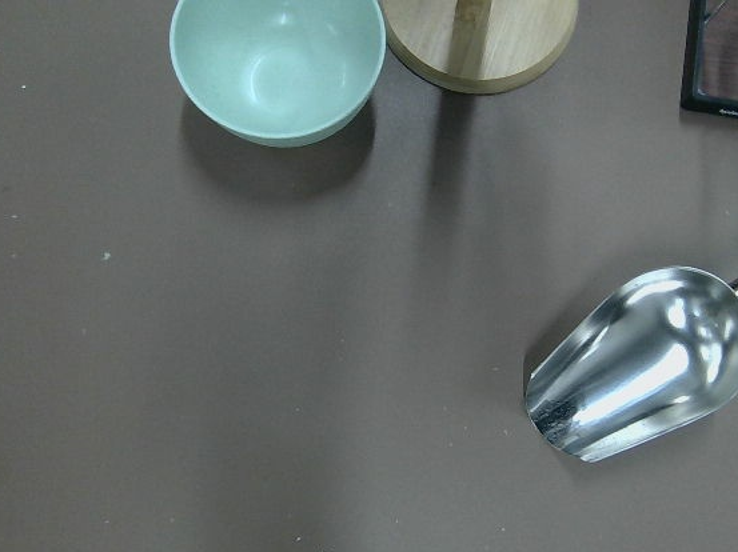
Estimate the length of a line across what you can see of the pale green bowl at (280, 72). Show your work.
Real span ≈ 12.5 cm
Edge pixels: (175, 73), (379, 73)
Apparent span = 379 - 175 = 204 px
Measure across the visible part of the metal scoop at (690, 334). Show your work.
Real span ≈ 9.3 cm
Edge pixels: (663, 270), (721, 406)
Apparent span = √((721 - 663)² + (406 - 270)²) = 148 px
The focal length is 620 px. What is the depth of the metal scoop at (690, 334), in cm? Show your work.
Depth = focal length · real span / apparent span = 620 · 9.3 / 148 = 39.0 cm
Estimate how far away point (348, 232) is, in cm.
42.9
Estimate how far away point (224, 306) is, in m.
0.418
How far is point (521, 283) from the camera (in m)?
0.429
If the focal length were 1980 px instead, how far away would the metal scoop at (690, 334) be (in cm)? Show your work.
Depth = focal length · real span / apparent span = 1980 · 9.3 / 148 = 124.4 cm
